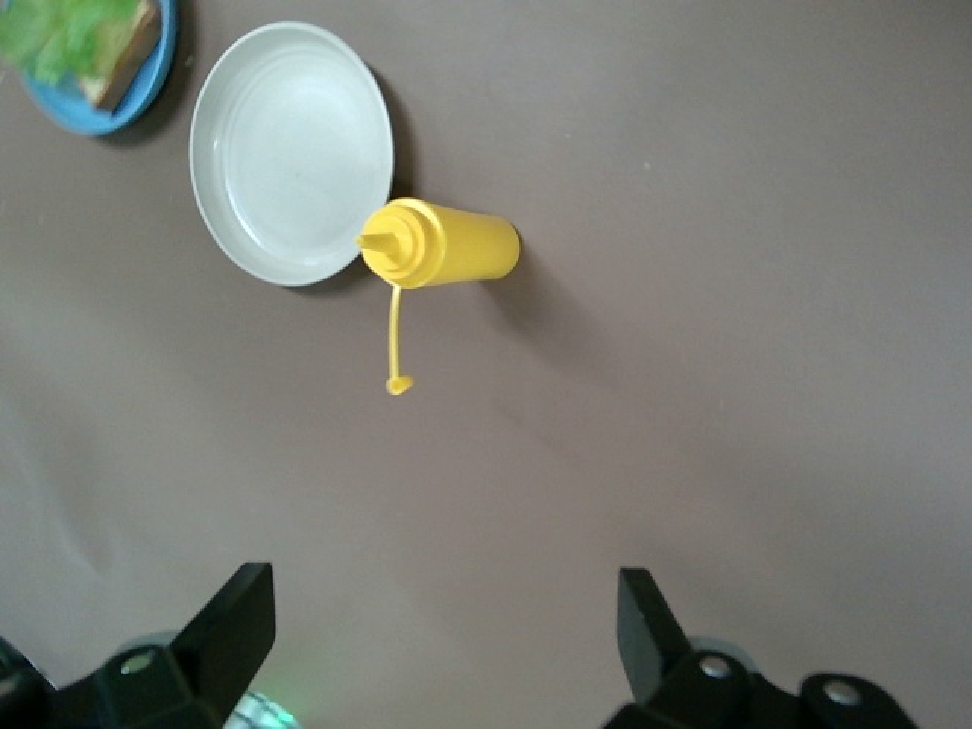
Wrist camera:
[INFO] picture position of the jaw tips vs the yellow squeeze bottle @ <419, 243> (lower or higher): Lower
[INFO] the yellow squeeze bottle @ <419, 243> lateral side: Left
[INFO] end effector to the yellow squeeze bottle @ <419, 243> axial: 17.3 cm
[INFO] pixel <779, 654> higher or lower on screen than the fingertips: Lower
